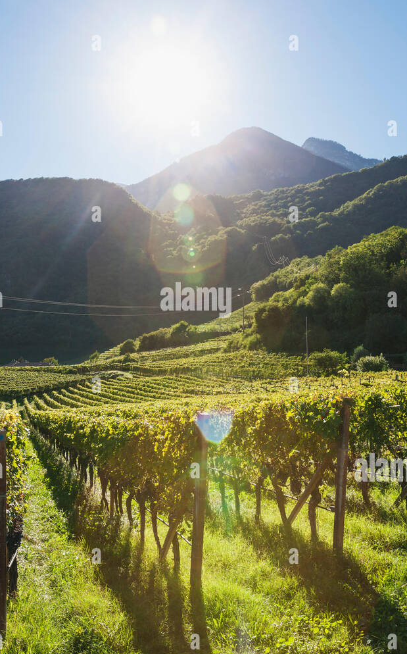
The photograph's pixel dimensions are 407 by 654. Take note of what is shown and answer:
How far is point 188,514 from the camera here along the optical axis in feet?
24.2

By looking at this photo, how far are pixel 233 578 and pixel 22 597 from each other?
3.14 m

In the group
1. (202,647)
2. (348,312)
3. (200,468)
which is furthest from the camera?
(348,312)

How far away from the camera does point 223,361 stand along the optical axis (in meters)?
67.6

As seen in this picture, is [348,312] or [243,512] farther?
[348,312]

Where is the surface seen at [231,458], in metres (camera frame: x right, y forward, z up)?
(0.80, 12.23, -3.88)

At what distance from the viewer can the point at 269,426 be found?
767 cm

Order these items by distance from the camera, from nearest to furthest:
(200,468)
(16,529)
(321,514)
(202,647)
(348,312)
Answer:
1. (202,647)
2. (200,468)
3. (16,529)
4. (321,514)
5. (348,312)

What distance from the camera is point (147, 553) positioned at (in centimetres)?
778

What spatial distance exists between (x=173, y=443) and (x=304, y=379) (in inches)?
1315

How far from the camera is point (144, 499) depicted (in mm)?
8052

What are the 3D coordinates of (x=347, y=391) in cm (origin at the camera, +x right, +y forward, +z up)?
(310, 909, -140)

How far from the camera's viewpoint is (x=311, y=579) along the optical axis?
19.0ft

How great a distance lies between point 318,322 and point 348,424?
75068 millimetres

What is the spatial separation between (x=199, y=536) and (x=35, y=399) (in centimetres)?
6603

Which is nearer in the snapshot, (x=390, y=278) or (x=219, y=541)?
(x=219, y=541)

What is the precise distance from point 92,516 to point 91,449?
188 centimetres

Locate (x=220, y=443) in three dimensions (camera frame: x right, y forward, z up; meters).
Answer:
(0.34, 8.50, -2.37)

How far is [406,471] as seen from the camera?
30.8 feet

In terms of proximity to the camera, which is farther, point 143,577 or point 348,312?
point 348,312

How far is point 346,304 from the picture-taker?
77170 mm

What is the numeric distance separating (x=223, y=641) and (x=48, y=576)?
3649 millimetres

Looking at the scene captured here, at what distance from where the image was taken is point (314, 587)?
220 inches
